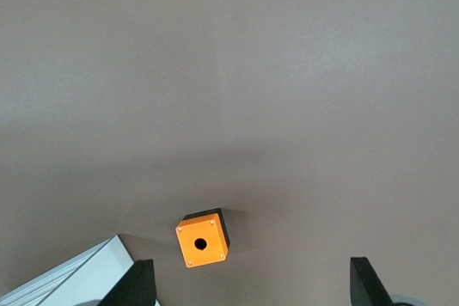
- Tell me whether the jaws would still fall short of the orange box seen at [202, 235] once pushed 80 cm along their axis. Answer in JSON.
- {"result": false}
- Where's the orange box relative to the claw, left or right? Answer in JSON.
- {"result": "left"}
